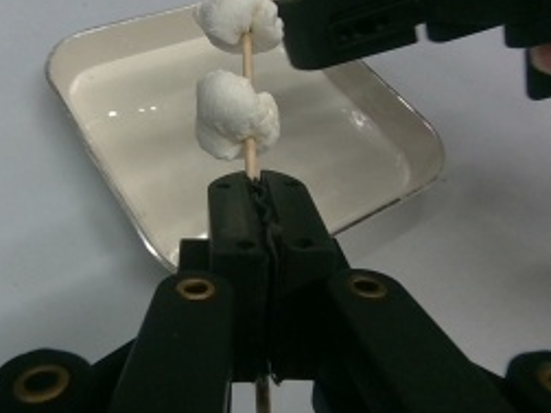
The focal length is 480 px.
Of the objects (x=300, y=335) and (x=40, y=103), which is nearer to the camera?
(x=300, y=335)

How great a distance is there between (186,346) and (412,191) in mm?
178

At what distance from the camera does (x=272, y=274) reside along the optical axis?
0.083m

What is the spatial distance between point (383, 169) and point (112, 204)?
13.1 centimetres

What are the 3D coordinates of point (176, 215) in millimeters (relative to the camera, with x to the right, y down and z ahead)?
(-42, 4, 197)

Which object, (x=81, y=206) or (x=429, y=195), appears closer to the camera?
(x=81, y=206)

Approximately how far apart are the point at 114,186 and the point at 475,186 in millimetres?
177

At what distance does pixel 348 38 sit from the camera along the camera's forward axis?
0.143 metres

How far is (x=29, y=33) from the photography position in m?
0.238

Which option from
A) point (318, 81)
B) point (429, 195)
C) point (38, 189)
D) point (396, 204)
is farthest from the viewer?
point (318, 81)

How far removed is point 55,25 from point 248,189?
20.8 cm

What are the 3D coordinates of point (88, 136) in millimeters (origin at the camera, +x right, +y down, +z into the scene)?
(-86, -32, 207)

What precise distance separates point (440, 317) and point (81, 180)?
160mm

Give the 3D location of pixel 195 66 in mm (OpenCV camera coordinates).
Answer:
(-43, -75, 251)

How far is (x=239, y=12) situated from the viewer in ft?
0.441

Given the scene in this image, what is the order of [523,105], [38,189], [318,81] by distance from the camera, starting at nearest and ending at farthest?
[38,189], [318,81], [523,105]

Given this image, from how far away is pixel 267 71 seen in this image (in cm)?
26.2

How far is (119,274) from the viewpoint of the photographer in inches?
6.97

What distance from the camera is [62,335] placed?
15.9 centimetres

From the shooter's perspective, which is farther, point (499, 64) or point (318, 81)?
point (499, 64)

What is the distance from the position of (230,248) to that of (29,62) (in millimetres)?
205

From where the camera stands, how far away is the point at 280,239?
0.275ft

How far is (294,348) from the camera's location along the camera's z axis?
83 millimetres
